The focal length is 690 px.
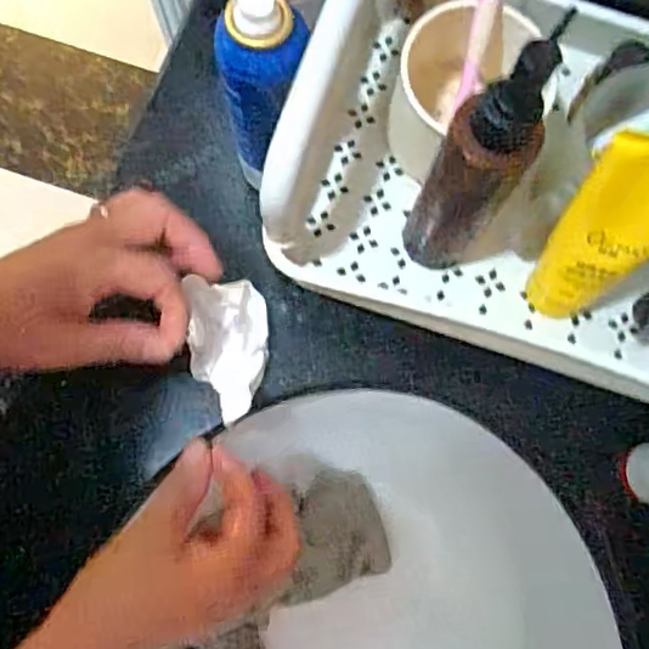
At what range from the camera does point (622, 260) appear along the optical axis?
349mm

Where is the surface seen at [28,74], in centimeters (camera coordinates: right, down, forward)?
(-55.1, -46.5, 128.0)

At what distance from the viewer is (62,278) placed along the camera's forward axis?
13.66 inches

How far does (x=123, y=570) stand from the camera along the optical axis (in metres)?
0.335

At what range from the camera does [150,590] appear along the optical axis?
336 millimetres

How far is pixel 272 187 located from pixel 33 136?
3.533 ft

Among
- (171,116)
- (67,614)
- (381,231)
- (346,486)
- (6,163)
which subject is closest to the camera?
(67,614)

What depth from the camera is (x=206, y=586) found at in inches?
13.42

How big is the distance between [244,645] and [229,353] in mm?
247

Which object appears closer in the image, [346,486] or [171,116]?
[171,116]

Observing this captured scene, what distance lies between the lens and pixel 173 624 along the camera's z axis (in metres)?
0.336

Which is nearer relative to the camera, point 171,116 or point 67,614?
point 67,614

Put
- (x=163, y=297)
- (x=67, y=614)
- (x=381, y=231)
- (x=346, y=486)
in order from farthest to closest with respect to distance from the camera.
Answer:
(x=346, y=486) > (x=381, y=231) > (x=163, y=297) > (x=67, y=614)

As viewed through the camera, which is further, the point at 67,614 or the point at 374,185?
the point at 374,185

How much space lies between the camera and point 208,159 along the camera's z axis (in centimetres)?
47.5

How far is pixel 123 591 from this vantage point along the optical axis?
333 mm

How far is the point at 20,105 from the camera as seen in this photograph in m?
1.262

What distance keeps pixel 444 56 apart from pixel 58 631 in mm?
394

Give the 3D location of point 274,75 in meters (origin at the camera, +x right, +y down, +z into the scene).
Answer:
(-0.026, -0.130, 0.361)

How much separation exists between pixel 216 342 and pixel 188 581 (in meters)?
0.143

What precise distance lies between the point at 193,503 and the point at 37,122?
44.28 inches

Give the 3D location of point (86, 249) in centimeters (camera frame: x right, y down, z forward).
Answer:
(-12.1, -3.8, 35.0)

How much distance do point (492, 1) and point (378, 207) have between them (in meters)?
0.131
